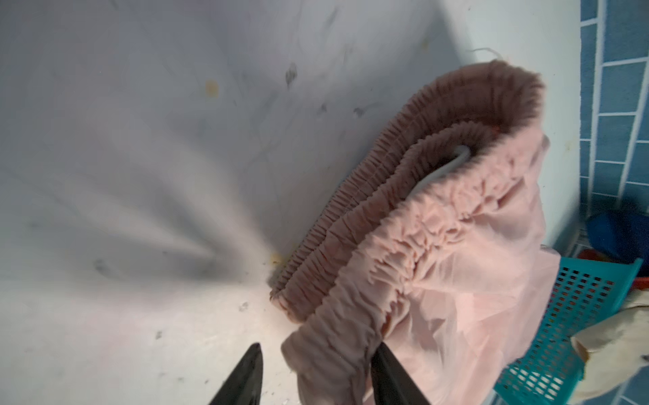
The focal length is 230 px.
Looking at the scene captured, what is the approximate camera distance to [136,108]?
0.243 feet

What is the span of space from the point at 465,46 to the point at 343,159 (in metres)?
0.12

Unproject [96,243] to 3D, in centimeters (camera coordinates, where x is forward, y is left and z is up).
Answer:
(7.9, 7.6, -0.8)

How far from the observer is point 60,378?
0.08m

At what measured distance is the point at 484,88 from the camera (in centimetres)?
9.9

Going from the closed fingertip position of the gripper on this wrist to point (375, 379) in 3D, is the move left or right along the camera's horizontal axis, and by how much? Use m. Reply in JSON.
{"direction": "right", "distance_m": 0.023}

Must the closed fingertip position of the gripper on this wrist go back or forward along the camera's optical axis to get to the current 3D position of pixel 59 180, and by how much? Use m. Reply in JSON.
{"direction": "back", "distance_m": 0.025}

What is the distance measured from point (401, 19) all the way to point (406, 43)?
0.01 metres

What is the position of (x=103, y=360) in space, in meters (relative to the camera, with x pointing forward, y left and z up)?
(0.091, 0.085, -0.053)

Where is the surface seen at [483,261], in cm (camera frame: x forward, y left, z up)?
(11.5, -8.4, -2.0)

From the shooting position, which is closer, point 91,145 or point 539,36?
point 91,145

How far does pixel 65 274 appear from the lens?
0.08 meters

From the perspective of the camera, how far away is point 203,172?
9.0 cm

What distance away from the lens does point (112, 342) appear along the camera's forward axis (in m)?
0.09

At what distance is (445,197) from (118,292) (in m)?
0.13

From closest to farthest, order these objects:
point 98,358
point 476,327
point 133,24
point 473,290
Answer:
point 133,24
point 98,358
point 473,290
point 476,327

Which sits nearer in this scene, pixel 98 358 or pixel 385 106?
pixel 98 358

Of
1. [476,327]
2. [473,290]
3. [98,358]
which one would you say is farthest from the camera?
[476,327]

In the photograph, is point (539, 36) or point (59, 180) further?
point (539, 36)

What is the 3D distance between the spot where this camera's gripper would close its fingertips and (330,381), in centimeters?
1.8

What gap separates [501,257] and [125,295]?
176mm

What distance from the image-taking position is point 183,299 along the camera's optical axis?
0.331 feet

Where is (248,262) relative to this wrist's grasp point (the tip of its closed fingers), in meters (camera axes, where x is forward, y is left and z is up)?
(0.019, 0.033, 0.031)

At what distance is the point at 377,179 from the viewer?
0.12 metres

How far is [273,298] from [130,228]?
70 mm

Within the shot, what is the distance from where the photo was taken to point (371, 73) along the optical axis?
117 millimetres

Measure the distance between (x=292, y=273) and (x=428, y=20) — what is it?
151 millimetres
